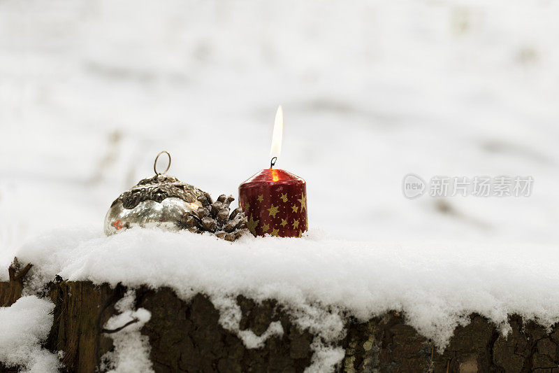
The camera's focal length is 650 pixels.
Query: In this picture, how far from the camera is the silver christmas ornament in millimeters?
Result: 471 mm
Query: How far off is the red candle from whoever took this picture in millimeters?
Result: 493 mm
Query: How far would I have to move to get from the point at (385, 288) to the candle flame @ (277, 133) in a straight line in millimeters?
Result: 173 mm
Query: Let me know the depth of the small twig @ (120, 327). I need it in millimeters.
Result: 386 mm
Query: What's the distance to the candle flame from the camera position in millimeters?
Result: 527 mm
